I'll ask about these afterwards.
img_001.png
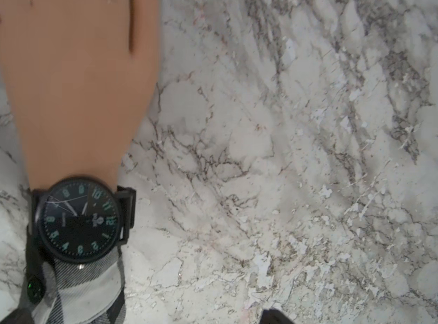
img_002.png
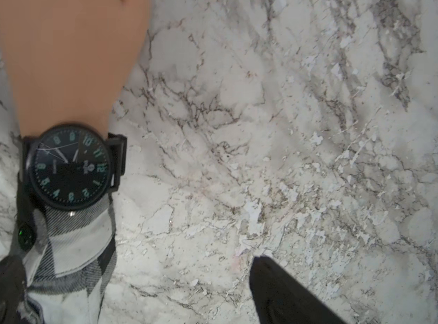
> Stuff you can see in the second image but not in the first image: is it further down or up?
down
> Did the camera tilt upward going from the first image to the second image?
no
